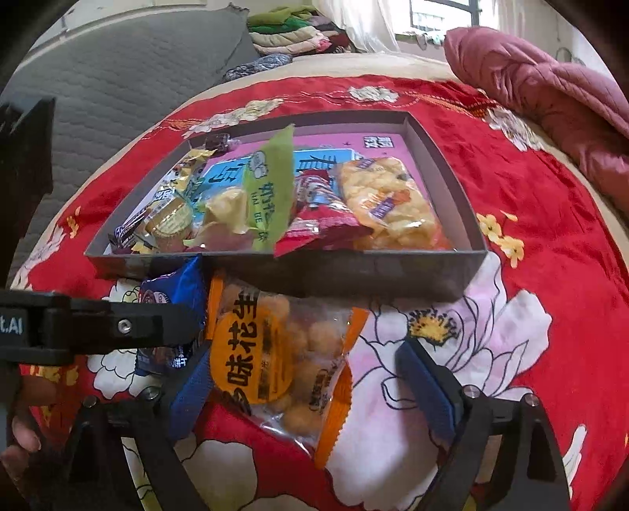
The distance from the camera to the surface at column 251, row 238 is 5.7 in.
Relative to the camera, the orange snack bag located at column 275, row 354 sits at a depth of 3.6 in.
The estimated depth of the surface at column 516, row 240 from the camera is 5.0 in.
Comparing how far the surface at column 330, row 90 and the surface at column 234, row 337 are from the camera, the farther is the surface at column 330, row 90.
